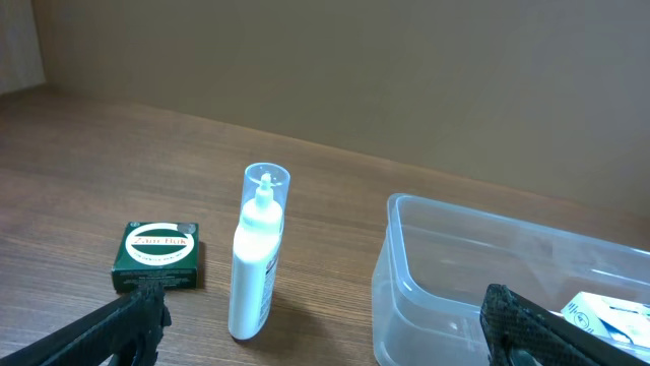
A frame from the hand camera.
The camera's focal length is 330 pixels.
| nearest fingertip candidate the dark green box @ (x=156, y=258) vs the bottle @ (x=258, y=233) | bottle |
| forward TCP travel left to the container @ (x=457, y=248) (inches) | 7.8 |
